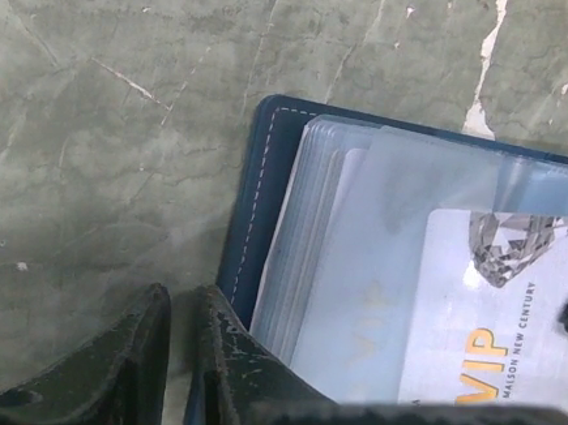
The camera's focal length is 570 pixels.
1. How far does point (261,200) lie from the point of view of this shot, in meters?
roughly 0.149 m
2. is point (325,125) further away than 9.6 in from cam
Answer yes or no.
no
